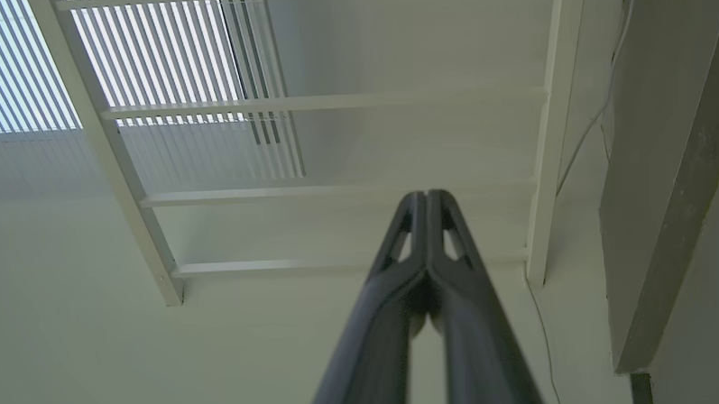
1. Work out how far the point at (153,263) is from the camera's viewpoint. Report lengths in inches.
41.8in.
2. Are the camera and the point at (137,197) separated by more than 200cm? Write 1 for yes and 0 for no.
0
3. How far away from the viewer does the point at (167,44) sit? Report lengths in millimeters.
820mm.
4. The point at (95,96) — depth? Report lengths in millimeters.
837mm.
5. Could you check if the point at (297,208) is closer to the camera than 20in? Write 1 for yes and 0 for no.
0
